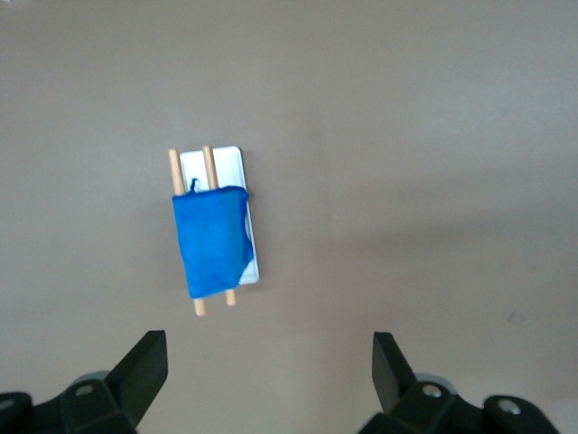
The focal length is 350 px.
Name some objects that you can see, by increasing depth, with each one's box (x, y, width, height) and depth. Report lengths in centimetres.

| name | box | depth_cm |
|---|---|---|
| wooden stick | [169, 149, 37, 167] | 48.3 |
| wooden stick | [202, 146, 35, 160] | 49.7 |
| blue cloth | [172, 186, 81, 112] | 51.2 |
| white plastic tray | [180, 146, 79, 139] | 60.4 |

